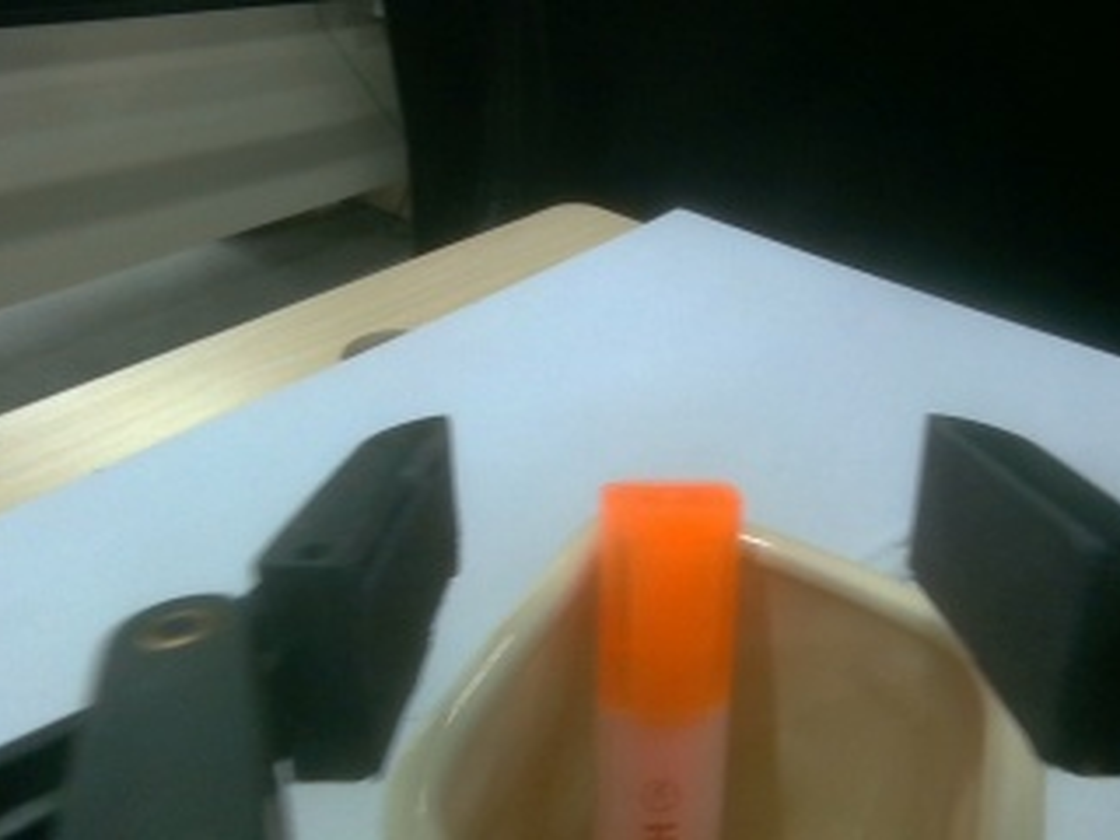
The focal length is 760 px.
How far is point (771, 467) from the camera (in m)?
0.326
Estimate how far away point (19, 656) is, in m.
0.230
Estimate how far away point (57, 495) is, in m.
0.285
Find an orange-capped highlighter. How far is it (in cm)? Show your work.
Pixel: (670, 645)
Edge pixels: (596, 661), (733, 661)
Size in pixels = 733 - 596 = 137 px
Actual size ≈ 2.4 cm
Distance from the camera = focal length * actual size / size in pixels = 760 * 2.4 / 137 = 13.3 cm
